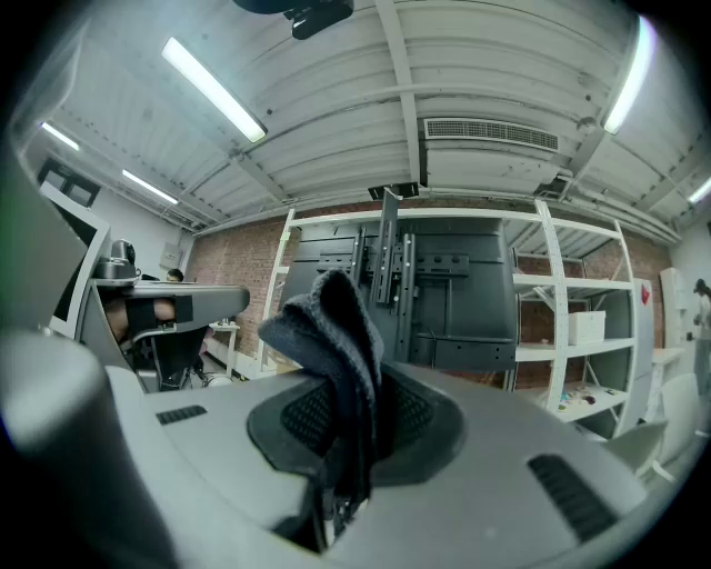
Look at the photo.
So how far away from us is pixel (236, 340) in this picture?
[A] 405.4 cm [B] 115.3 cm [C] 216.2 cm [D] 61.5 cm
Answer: C
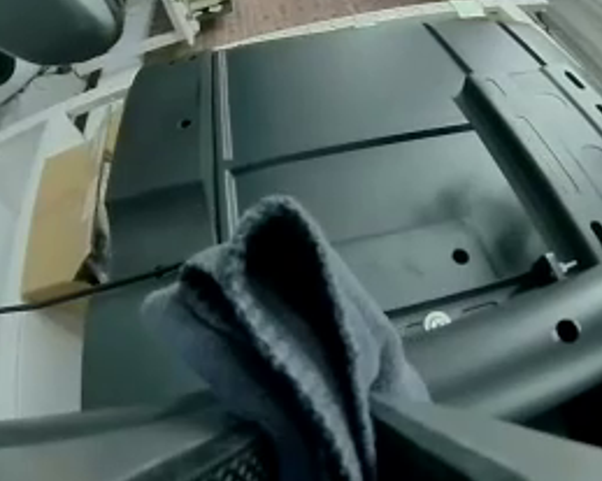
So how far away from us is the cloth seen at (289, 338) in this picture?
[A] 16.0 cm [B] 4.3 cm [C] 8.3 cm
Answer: C
